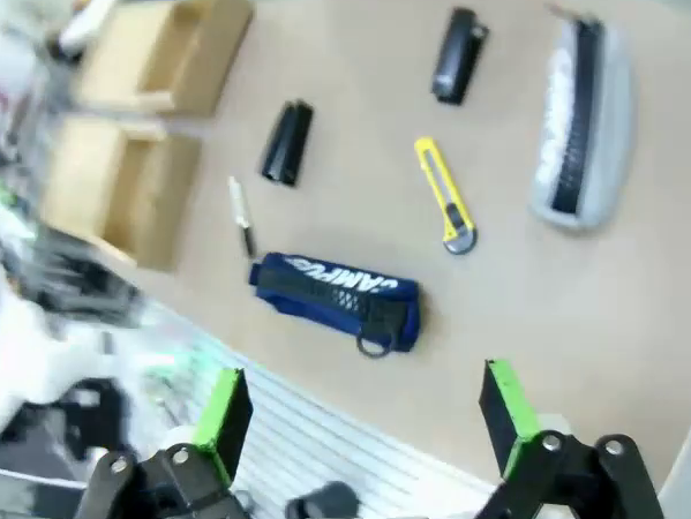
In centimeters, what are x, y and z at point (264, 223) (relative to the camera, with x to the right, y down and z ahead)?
(-12.0, -5.4, 61.3)

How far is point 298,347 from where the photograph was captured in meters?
0.551

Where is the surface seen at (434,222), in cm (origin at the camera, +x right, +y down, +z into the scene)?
(10.0, -4.3, 46.7)

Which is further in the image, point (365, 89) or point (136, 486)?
point (365, 89)

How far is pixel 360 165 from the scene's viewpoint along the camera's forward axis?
0.532 metres

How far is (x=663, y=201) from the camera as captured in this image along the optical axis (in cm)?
32.8

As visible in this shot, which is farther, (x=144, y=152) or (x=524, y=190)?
(x=144, y=152)

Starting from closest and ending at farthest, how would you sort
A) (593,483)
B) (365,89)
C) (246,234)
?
1. (593,483)
2. (365,89)
3. (246,234)

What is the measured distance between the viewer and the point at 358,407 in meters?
0.488

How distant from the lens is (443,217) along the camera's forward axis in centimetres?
45.9

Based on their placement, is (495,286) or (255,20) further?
(255,20)

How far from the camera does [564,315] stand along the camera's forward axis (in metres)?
0.374

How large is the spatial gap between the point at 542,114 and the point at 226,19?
57.6 centimetres

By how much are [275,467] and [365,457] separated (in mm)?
208

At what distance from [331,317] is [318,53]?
410mm

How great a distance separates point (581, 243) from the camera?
37.3 centimetres

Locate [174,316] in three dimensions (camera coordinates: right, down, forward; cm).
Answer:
(-40.5, 13.5, 93.5)

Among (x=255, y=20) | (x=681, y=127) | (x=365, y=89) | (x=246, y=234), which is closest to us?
(x=681, y=127)

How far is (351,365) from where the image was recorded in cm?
50.2

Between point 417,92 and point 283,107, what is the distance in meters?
0.225

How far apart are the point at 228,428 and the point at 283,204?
1.656 ft

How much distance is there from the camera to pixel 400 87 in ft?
1.684

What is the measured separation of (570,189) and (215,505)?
0.394 m
